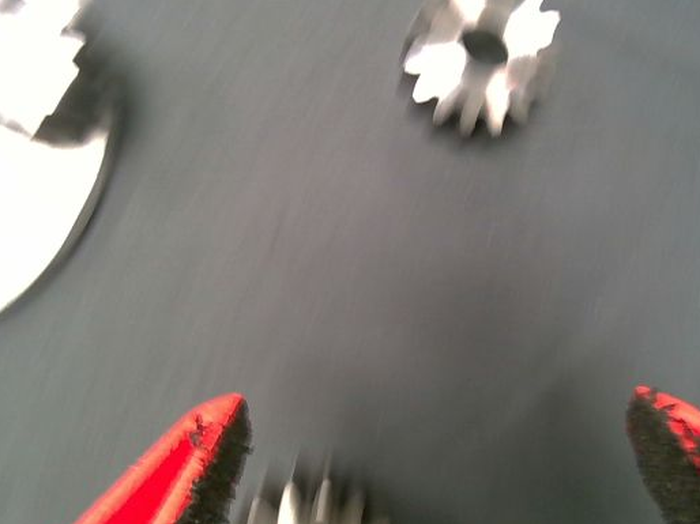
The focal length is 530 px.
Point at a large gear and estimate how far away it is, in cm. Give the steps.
Location: (477, 42)
Edge pixels: (413, 25), (540, 73)
Size in the image = √((540 − 413)² + (73 − 25)²) = 136 px
True size ≈ 4.2 cm
Depth = focal length × true size / size in the image = 530 × 4.2 / 136 = 16.4 cm
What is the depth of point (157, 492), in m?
0.072
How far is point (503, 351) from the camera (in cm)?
17.4
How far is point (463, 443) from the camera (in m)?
0.176
